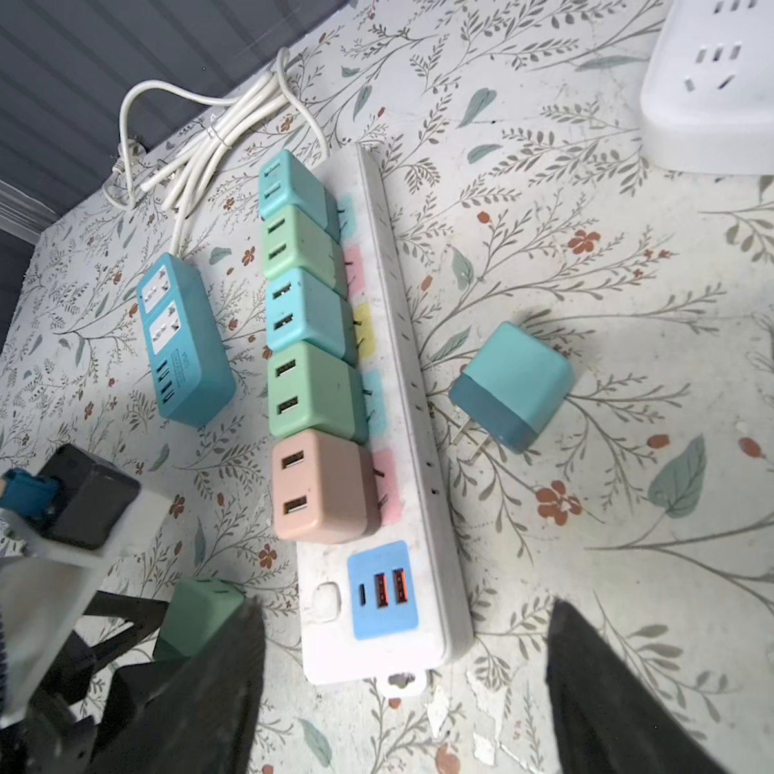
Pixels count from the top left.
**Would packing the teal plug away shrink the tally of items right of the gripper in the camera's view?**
yes

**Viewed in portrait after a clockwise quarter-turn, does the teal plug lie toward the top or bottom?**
bottom

